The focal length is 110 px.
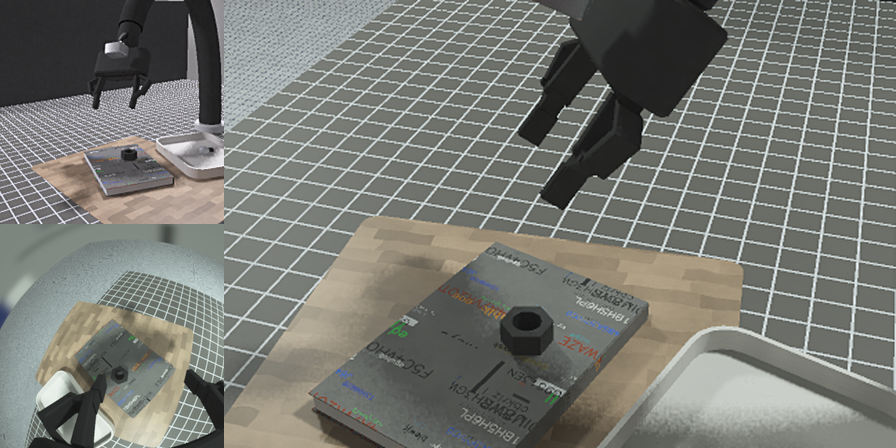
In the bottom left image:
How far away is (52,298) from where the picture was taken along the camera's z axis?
186.4 cm

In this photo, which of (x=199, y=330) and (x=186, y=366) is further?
(x=199, y=330)

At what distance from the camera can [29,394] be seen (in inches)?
41.27

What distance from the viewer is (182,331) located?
23.6 centimetres

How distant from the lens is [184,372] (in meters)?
0.191

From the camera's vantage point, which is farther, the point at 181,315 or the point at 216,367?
the point at 181,315

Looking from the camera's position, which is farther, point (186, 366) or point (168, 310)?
point (168, 310)

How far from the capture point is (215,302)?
0.248m

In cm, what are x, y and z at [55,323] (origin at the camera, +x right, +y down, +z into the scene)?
(-87.9, -19.5, 147.6)

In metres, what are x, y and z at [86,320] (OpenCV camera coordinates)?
(-0.079, -0.047, 0.323)

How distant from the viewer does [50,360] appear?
290mm

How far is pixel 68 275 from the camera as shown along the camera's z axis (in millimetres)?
2227

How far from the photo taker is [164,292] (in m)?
0.311

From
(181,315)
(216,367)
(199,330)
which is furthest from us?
(181,315)

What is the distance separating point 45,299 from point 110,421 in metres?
2.516

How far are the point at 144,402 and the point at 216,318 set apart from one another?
341 mm

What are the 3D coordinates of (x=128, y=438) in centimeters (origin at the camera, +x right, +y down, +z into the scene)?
(2.7, 22.7, 15.4)

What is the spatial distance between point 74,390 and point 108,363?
117 millimetres

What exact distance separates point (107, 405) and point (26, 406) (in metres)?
1.741

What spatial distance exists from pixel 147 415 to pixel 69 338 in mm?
294

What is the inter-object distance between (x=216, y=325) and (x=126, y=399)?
0.338 metres

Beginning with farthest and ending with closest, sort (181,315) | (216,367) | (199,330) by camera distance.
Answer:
(181,315), (199,330), (216,367)

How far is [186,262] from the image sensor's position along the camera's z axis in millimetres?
1629
